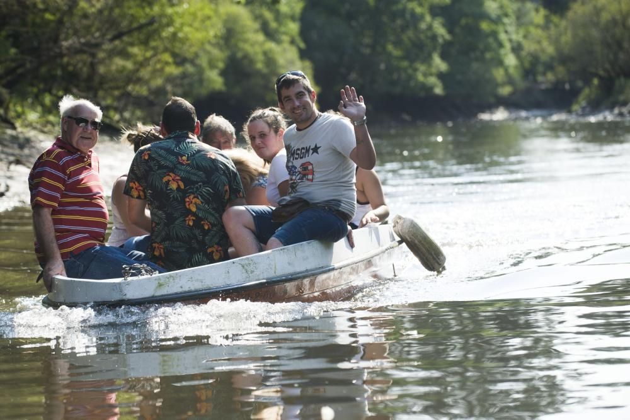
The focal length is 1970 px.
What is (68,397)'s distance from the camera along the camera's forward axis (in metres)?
9.09

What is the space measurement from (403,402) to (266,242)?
5524 millimetres

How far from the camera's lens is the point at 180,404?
8680 millimetres

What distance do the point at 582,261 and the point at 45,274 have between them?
18.0 ft

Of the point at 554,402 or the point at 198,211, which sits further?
the point at 198,211

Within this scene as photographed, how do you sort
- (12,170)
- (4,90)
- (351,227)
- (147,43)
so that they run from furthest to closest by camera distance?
(147,43)
(4,90)
(12,170)
(351,227)

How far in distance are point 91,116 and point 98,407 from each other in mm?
4192

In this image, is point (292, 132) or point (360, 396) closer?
point (360, 396)

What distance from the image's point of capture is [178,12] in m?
50.8

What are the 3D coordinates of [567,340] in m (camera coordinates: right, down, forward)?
(1.33, 0.69, 10.37)

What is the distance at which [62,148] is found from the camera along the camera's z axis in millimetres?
12656

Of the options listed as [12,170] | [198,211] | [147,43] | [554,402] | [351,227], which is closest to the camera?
[554,402]

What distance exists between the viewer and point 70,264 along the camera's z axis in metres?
12.8

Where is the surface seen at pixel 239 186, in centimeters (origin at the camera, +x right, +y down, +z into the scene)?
(-50, -16, 1299)

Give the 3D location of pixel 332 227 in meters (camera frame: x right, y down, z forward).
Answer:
(0.13, 0.12, 13.77)

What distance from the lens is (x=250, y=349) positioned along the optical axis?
10.8 metres

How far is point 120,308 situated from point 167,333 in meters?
0.37

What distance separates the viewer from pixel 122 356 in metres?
10.7

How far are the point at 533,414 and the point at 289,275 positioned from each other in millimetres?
5364

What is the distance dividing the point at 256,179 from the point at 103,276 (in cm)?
253

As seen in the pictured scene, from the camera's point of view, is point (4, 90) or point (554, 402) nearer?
point (554, 402)

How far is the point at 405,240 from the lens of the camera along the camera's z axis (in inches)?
662

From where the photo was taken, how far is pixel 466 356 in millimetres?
9945
